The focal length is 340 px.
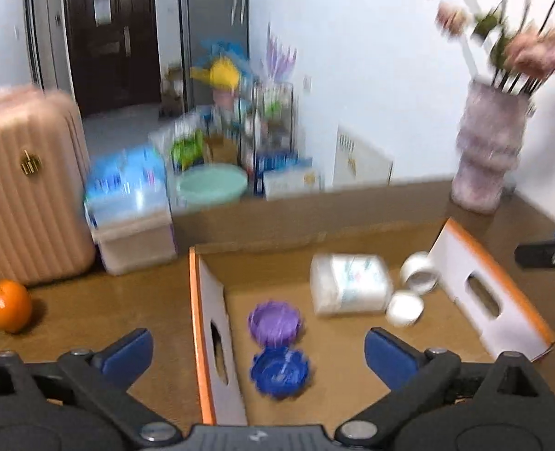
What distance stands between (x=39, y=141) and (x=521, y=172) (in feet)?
3.023

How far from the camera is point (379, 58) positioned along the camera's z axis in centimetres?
114.2

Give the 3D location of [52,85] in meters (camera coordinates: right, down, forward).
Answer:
(-2.453, -1.601, 2.988)

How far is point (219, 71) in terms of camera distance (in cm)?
233.5

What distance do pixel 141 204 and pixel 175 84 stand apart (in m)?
3.656

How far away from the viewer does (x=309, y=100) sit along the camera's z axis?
1788mm

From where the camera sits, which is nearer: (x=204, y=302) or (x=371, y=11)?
(x=204, y=302)

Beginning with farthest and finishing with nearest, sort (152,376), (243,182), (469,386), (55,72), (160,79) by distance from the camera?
(160,79)
(55,72)
(243,182)
(152,376)
(469,386)

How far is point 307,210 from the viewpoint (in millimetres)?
565

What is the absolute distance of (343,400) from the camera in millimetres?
282

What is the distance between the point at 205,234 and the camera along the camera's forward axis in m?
0.501

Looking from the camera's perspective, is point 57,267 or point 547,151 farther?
point 547,151

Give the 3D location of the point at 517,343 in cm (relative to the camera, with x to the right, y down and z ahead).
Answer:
(25.8, 11.9, 28.5)

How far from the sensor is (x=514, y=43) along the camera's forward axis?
0.313m

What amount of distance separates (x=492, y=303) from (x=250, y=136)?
6.188 feet

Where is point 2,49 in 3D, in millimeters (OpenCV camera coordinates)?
(-2000, -1363, 1677)

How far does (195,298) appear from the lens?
0.959 ft

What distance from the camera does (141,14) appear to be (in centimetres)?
348.3

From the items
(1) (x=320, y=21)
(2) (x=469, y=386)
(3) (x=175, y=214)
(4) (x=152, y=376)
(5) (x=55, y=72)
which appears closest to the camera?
(2) (x=469, y=386)

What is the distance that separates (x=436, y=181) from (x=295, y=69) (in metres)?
1.457

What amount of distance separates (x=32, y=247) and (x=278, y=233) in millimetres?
342

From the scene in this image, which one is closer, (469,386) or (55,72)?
(469,386)

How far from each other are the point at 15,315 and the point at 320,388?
1.150 feet
